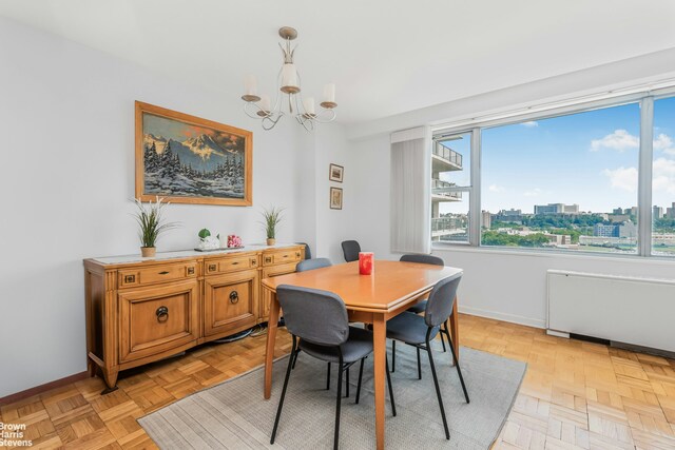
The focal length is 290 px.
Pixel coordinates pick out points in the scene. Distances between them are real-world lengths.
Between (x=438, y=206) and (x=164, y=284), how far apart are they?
346cm

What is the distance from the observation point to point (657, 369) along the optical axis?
2.40m

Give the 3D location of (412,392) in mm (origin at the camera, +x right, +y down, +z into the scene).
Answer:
(531, 1182, 2076)

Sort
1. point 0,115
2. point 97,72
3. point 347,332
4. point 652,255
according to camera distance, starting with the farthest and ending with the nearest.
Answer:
point 652,255
point 97,72
point 0,115
point 347,332

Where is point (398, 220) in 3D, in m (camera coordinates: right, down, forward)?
(0.87, -0.06, 4.24)

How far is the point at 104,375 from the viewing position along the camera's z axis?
2156mm

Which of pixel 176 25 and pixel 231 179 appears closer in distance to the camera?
pixel 176 25

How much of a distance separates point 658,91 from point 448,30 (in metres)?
2.33

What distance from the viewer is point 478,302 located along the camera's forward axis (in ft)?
12.2

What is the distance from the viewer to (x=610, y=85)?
8.79 ft

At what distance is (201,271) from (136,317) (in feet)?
1.92

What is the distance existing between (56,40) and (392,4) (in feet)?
8.17

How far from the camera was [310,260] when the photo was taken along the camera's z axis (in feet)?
8.20

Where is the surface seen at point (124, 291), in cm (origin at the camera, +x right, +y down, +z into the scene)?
(-154, 48, 214)

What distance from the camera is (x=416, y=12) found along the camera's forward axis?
6.51ft

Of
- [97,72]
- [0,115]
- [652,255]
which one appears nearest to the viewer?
[0,115]

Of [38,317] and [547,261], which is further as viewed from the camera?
[547,261]

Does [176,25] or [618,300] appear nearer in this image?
[176,25]

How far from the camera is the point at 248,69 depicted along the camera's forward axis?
8.94 feet

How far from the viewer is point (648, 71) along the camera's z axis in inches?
98.7

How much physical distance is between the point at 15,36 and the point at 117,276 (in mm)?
1803

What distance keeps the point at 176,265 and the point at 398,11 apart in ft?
8.29

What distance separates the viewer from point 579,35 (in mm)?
2232
